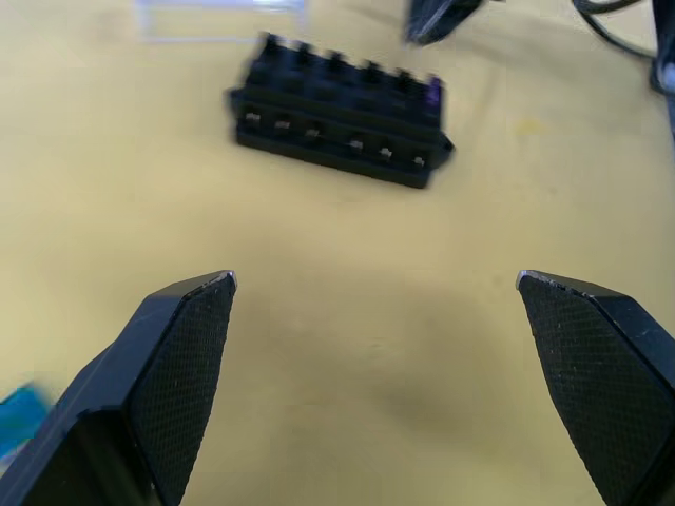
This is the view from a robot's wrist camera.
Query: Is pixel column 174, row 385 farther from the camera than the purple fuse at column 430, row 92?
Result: no
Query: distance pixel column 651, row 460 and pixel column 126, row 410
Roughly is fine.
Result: 8 cm
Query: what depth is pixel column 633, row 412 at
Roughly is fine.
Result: 6 cm
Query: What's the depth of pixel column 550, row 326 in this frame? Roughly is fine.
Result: 9 cm
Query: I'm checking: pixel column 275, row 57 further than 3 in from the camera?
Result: yes
